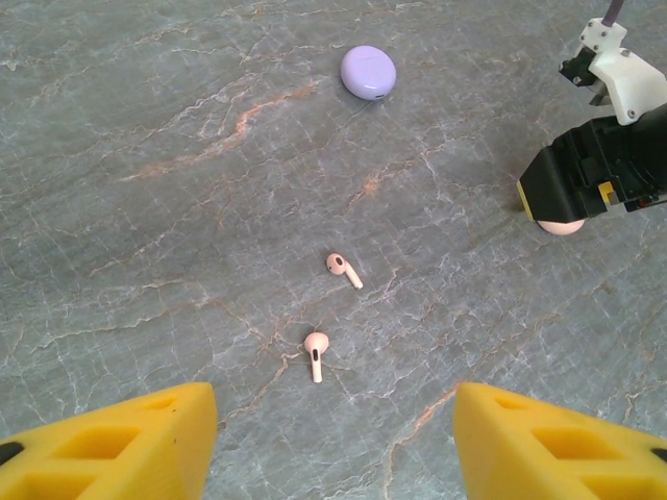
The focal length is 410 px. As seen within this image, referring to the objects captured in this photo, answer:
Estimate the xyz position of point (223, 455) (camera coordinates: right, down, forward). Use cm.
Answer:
(-6.4, 12.5, 24.9)

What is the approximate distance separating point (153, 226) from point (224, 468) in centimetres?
16.3

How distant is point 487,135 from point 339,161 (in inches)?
6.11

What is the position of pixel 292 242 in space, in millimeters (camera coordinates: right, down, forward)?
(-27, -6, 303)

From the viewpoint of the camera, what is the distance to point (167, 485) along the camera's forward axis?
0.068 metres

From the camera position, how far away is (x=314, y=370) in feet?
0.887

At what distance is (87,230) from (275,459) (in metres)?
0.192

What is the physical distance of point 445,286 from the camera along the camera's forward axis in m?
0.325

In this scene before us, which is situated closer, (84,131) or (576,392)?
(84,131)

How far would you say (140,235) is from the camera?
0.906 ft

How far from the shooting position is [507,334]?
32.6 centimetres

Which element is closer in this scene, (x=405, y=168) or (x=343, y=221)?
(x=343, y=221)

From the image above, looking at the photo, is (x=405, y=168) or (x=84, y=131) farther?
(x=405, y=168)

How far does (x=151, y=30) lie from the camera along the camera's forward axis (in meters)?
0.327

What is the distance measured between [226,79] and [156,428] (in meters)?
0.317

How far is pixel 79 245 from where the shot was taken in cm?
26.4

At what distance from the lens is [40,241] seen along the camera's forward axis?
0.259m
